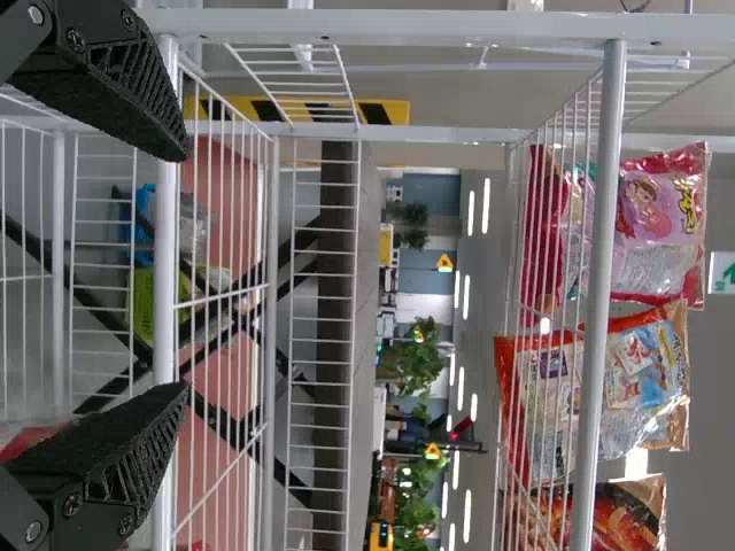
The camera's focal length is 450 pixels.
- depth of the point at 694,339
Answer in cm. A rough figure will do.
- Approximately 233 cm
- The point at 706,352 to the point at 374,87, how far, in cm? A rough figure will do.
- Approximately 218 cm
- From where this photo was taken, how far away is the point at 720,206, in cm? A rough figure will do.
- Approximately 224 cm
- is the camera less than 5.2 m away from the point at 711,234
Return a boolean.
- True
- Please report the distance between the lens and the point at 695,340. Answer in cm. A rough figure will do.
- Approximately 233 cm
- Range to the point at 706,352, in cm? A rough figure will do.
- Approximately 232 cm
